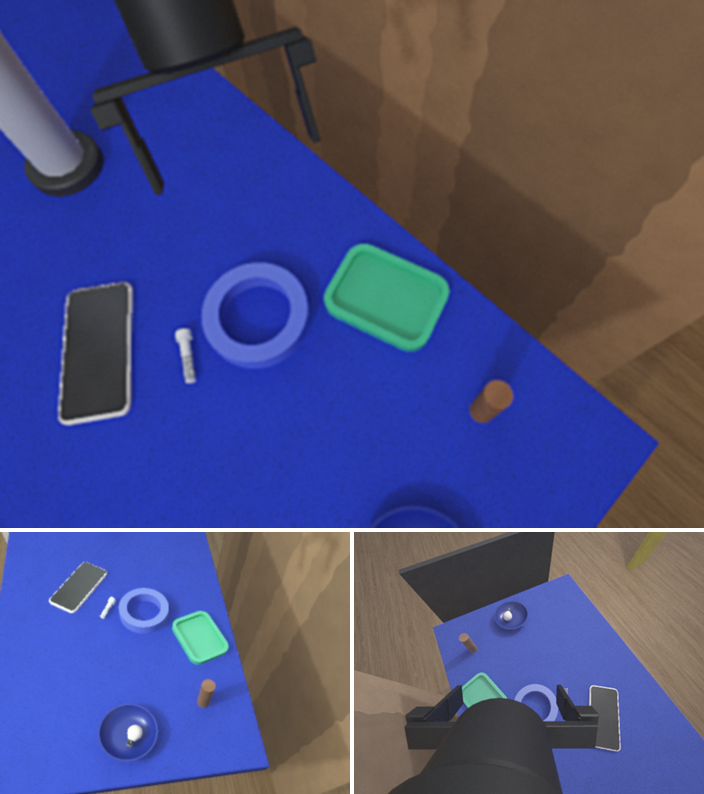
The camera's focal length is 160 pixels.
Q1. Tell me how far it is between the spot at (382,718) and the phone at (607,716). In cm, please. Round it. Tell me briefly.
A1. Just about 74 cm.

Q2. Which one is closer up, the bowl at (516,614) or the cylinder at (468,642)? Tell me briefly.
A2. That's the cylinder.

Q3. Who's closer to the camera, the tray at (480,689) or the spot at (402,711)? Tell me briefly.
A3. The tray at (480,689).

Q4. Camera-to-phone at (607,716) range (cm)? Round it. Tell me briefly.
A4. That's 40 cm.

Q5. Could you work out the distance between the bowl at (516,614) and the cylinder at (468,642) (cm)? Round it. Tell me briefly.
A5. roughly 19 cm

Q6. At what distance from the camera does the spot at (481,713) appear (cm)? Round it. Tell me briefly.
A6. About 8 cm from the camera.

